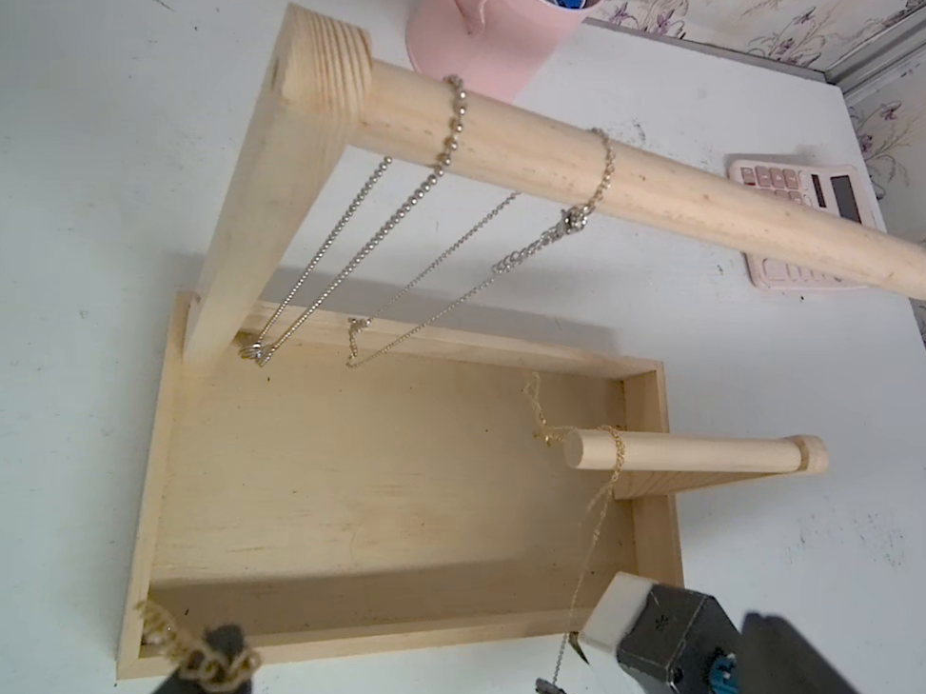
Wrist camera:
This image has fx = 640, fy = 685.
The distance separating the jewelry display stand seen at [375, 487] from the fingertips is 269 mm.
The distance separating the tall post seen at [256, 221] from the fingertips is 112 mm.
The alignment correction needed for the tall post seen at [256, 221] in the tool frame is 62 mm to the left and 30 mm up.
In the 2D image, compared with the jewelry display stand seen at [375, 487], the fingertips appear lower.
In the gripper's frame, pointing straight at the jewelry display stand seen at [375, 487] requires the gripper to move down.
